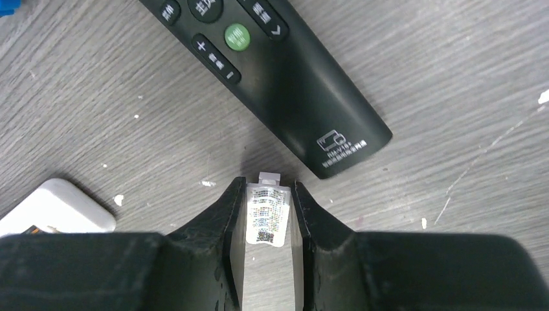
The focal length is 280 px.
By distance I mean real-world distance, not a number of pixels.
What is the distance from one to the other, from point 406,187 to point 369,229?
3.6cm

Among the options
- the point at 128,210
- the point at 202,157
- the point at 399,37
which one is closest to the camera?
the point at 399,37

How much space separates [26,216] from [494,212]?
26.8 cm

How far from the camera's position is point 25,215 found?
169 mm

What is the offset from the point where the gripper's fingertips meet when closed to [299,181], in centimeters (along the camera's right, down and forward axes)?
(1.6, -0.4, 0.1)

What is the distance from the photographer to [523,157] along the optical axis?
12.6cm

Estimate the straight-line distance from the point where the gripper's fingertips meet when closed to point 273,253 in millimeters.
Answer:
62

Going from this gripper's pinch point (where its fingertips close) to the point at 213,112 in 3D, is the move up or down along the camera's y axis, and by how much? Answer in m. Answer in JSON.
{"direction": "up", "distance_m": 0.038}

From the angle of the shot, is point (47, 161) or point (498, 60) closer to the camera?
point (498, 60)

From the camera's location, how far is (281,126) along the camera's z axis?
11.9 cm

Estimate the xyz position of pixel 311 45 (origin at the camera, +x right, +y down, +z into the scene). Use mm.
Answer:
(13, -40, 99)

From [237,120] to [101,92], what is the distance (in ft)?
0.22

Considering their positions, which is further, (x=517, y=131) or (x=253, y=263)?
(x=253, y=263)

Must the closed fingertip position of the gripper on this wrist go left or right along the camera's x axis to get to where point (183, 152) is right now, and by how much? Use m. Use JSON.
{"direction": "left", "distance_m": 0.046}

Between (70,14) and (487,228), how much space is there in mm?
228

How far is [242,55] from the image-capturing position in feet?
0.34

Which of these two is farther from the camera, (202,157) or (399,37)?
(202,157)

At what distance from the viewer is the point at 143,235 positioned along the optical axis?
1.42 inches

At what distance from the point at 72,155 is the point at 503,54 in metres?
0.21

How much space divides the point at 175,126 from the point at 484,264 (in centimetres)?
13.5

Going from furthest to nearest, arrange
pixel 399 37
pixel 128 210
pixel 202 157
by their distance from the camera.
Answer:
1. pixel 128 210
2. pixel 202 157
3. pixel 399 37

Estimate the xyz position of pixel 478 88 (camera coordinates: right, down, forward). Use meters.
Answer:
(0.082, -0.028, 0.112)

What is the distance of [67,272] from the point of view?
0.03m

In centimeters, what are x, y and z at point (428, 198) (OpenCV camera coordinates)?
(8.0, 2.2, 14.6)

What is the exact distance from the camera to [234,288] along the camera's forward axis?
0.298 ft

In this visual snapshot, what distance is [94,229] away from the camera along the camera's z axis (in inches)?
6.73

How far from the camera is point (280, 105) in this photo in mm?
113
